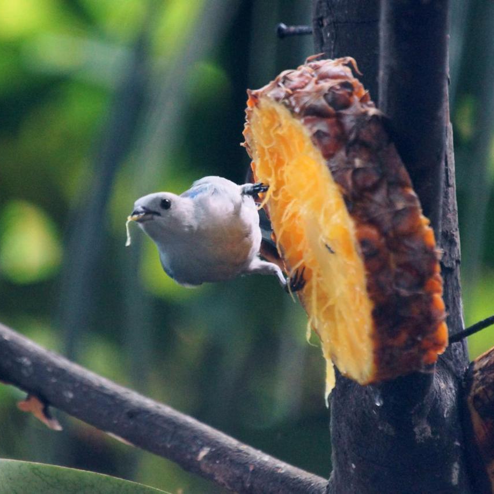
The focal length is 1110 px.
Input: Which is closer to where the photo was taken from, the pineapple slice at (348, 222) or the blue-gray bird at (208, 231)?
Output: pineapple slice
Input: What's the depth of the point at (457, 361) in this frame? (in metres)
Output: 0.576
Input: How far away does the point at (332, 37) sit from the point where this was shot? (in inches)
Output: 22.6
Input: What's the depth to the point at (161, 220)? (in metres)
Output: 0.605
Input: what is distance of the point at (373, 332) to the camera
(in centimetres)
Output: 49.2
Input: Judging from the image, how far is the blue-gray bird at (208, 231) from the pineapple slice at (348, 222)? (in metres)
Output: 0.147
